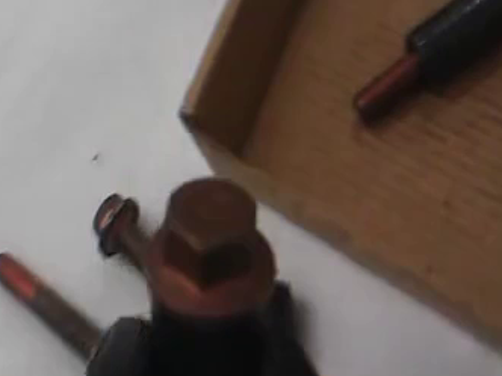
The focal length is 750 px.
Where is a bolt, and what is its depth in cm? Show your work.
Pixel: (487, 11)
Endpoints: (431, 16), (472, 64)
Apparent size = sqrt((472 - 431)^2 + (64 - 16)^2) = 63 px
True size: about 2.2 cm
Depth = focal length * true size / apparent size = 750 * 2.2 / 63 = 26.2 cm
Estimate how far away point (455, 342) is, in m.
0.223
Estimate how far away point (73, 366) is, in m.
0.268
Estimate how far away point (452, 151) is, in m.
0.253
